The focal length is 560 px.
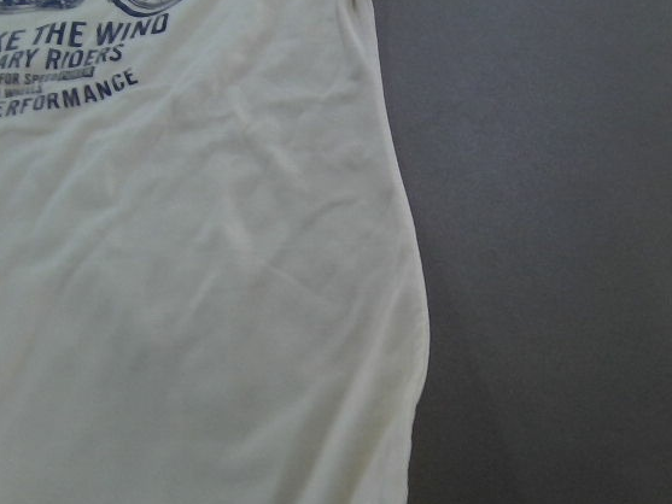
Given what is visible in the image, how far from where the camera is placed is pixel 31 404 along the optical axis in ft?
0.668

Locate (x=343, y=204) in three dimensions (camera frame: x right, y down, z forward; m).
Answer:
(0.003, -0.020, 0.236)

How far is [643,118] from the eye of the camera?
0.814 ft

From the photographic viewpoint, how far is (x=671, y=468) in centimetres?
18.1

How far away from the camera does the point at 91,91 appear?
27.5 cm

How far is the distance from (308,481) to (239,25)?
0.745 ft

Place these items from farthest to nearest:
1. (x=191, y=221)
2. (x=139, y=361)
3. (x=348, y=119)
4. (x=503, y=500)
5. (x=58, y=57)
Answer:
(x=58, y=57), (x=348, y=119), (x=191, y=221), (x=139, y=361), (x=503, y=500)

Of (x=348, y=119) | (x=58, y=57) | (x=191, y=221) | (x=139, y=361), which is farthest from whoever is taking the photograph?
(x=58, y=57)

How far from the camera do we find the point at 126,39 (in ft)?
0.951

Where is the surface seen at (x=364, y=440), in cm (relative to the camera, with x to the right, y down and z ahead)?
(1.0, 6.4, 18.8)

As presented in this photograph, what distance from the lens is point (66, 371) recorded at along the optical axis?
0.208 m

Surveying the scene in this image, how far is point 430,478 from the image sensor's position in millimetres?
184

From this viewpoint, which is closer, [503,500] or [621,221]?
[503,500]

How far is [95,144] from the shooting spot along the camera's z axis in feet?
0.850

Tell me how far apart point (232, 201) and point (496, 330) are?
121 mm

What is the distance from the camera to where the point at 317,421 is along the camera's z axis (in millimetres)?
193

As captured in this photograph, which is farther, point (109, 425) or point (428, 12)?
point (428, 12)

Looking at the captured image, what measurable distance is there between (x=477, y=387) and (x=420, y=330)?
28 mm

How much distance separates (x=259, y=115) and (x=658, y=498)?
0.717 ft

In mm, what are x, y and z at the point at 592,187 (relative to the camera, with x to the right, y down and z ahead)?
(108, -27, 233)

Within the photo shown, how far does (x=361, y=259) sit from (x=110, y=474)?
118 mm

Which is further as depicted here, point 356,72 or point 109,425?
point 356,72

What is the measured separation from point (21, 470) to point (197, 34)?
216mm
